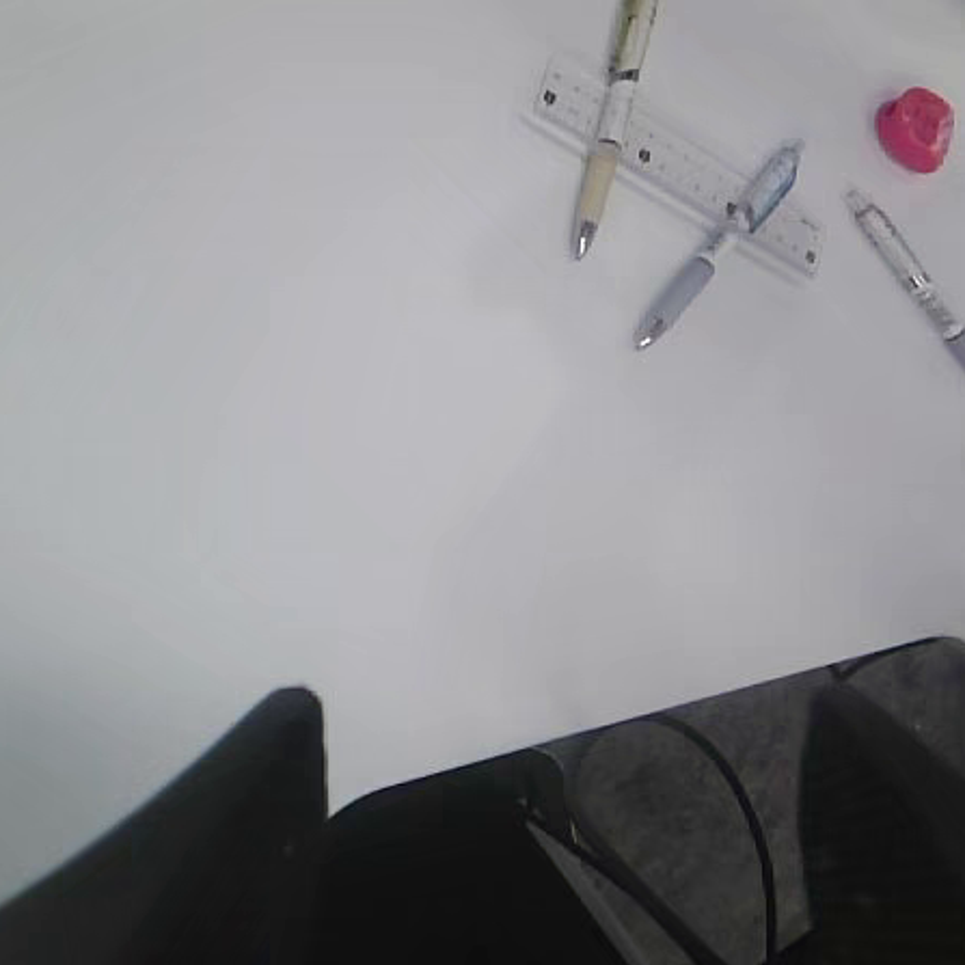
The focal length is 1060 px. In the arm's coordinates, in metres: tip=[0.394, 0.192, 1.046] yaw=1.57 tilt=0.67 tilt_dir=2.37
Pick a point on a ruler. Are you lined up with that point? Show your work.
Ruler: at (687, 169)
Where the gripper would land if lowered straight down: (164, 639)
Gap right in the image ≈ 0.231 m
Gap up in the image ≈ 0.216 m
Image right, in the arm's axes = (cos(yaw), sin(yaw)) = (cos(1.57), sin(1.57)) = (0.001, 1.000)
Image up, in the arm's axes = (-sin(yaw), cos(yaw)) = (-1.000, 0.001)
Move = gap right * image right + gap up * image up = 0.231 * (0.001, 1.000) + 0.216 * (-1.000, 0.001) = (-0.216, 0.231) m
Goal = tip + move = (0.394, 0.192) + (-0.216, 0.231) = (0.178, 0.423) m
Distance to move = sqrt((-0.216)^2 + 0.231^2) = 0.316 m
Lined up (within 0.02 m)? 0.316 >= 0.02, so no
